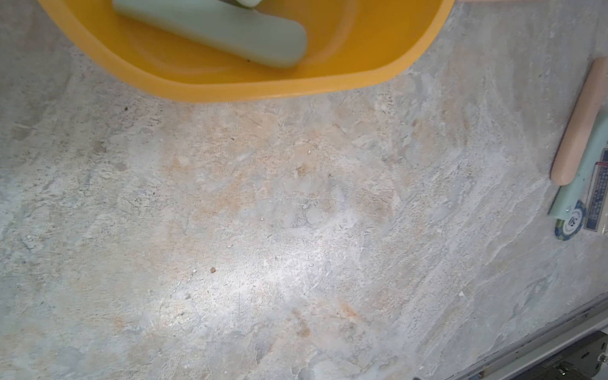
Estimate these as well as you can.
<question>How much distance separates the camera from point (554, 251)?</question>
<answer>33.9 cm</answer>
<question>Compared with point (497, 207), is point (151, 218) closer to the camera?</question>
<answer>Yep</answer>
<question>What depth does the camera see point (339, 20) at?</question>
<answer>18.4 cm</answer>
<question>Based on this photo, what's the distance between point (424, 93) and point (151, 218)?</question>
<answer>20.2 cm</answer>
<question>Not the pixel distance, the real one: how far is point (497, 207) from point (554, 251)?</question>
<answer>12.0 cm</answer>
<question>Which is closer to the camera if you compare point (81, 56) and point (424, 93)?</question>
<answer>Point (81, 56)</answer>
